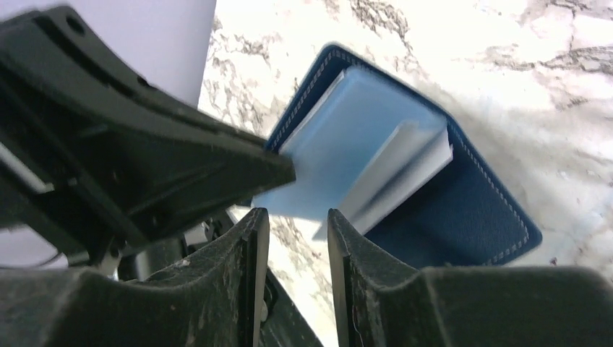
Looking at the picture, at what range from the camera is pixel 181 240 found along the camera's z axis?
384mm

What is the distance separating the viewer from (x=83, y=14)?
427 millimetres

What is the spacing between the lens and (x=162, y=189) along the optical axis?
14.5 cm

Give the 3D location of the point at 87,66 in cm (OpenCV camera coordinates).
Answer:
(-8.7, -4.3, 12.3)

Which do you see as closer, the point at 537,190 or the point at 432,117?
the point at 432,117

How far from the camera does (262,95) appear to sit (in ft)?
1.267

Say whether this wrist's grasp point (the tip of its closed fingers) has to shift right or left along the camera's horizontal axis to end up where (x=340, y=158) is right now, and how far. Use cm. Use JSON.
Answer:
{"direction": "right", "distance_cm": 2.2}

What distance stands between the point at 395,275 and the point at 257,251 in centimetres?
5.3

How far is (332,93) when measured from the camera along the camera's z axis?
13.7cm

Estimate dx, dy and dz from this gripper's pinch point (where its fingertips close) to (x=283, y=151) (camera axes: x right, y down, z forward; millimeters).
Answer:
(-7, -31, 9)

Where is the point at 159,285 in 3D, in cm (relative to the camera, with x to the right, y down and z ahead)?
(-2.9, 2.2, 6.2)

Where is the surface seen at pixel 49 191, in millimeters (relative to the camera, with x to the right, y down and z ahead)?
(-100, 6, 119)

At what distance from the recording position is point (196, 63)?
1.799 feet

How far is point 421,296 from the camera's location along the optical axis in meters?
0.033

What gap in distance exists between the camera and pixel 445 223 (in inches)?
6.09

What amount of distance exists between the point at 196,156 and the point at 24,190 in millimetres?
61

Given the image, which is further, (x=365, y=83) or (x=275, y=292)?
(x=275, y=292)

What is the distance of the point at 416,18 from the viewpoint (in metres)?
0.225

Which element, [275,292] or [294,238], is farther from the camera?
[275,292]

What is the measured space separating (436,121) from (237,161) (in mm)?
98

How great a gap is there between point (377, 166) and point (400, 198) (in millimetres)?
22

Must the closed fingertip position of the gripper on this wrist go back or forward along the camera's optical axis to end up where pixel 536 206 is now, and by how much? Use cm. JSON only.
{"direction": "forward", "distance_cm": 2.5}

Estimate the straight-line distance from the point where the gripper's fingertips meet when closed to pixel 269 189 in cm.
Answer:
2.4

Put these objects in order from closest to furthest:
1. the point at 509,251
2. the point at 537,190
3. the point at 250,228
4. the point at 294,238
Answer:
the point at 250,228
the point at 509,251
the point at 537,190
the point at 294,238

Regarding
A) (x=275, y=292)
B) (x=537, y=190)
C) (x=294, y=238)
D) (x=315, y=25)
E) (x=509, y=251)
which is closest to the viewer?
(x=509, y=251)

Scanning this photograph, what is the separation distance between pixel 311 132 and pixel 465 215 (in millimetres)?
83

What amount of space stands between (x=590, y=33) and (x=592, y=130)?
0.048 m
